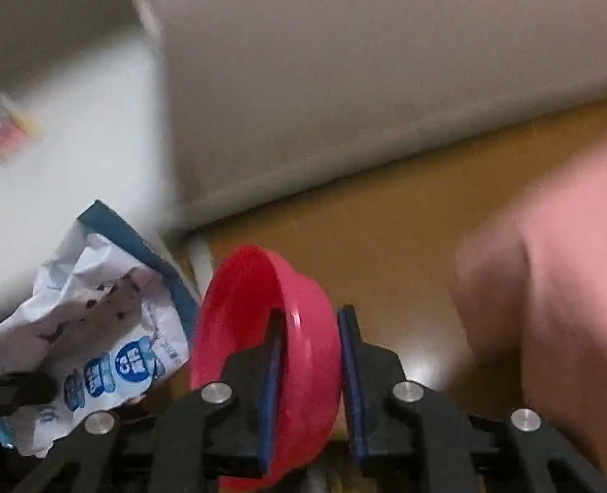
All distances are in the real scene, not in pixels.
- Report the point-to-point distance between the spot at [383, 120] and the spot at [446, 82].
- 0.213 metres
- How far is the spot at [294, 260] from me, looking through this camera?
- 0.944 metres
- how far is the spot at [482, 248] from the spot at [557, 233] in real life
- 0.106 metres
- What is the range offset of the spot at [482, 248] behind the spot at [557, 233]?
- 0.071 metres
